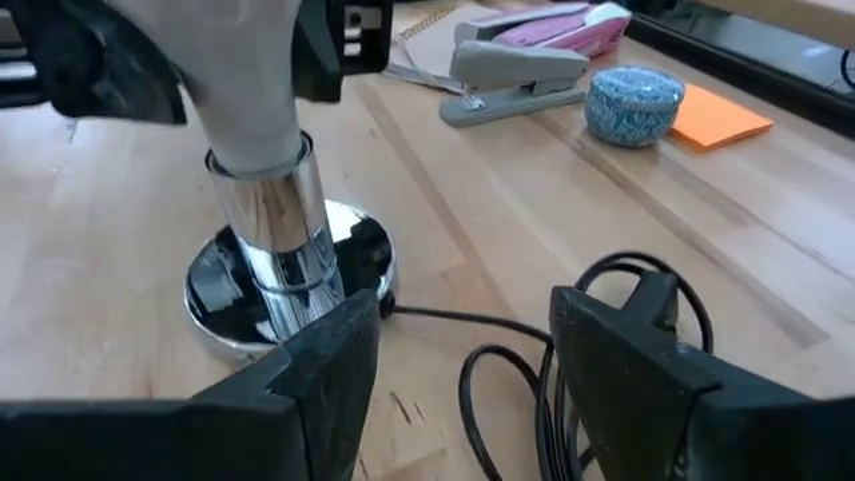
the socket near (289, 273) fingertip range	10.1 centimetres
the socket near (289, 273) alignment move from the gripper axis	left by 6.8 centimetres, down by 2.1 centimetres
